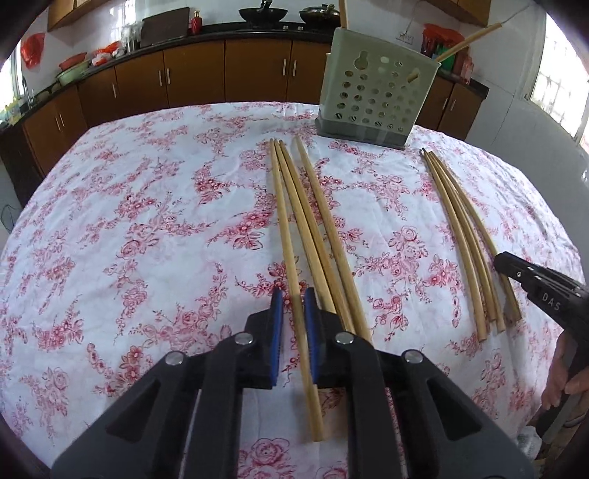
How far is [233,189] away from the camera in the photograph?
0.172m

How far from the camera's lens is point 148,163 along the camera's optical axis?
187 mm

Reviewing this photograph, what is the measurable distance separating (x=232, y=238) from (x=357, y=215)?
0.093 metres

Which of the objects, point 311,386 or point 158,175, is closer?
point 311,386

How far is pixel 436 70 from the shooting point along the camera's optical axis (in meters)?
0.160

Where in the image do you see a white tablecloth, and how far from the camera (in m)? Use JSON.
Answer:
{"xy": [147, 228], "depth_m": 0.139}

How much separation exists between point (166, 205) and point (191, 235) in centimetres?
4.0

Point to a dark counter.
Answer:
(228, 31)

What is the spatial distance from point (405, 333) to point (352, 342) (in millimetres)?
62

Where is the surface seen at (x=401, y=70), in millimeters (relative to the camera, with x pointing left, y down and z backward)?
(-115, -180, -169)

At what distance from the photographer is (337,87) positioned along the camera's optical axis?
19.7cm

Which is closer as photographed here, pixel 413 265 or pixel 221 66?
pixel 413 265

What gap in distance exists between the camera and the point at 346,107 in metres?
0.216

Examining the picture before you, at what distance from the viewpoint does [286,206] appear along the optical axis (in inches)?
6.52

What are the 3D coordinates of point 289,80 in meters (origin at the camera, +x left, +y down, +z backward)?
(0.017, -0.875, -1.021)

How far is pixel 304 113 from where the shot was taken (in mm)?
287

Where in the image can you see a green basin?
(72,75)

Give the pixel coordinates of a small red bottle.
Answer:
[196,23]

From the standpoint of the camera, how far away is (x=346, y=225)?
0.527 feet

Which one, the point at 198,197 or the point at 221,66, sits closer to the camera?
the point at 198,197

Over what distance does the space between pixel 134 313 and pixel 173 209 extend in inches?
3.24
